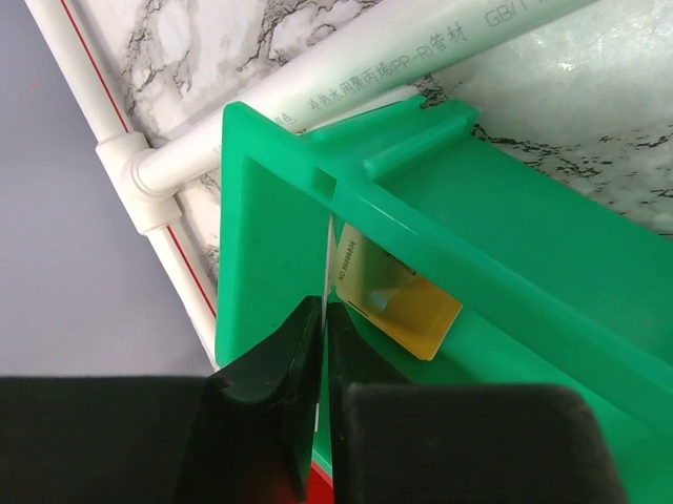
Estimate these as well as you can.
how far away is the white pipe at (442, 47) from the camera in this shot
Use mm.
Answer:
114
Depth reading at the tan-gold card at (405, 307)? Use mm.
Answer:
175
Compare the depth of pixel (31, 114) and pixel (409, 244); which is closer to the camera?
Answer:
pixel (409, 244)
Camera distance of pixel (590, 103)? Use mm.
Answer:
120
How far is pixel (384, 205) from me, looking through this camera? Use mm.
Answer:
85
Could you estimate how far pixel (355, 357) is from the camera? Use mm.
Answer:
88
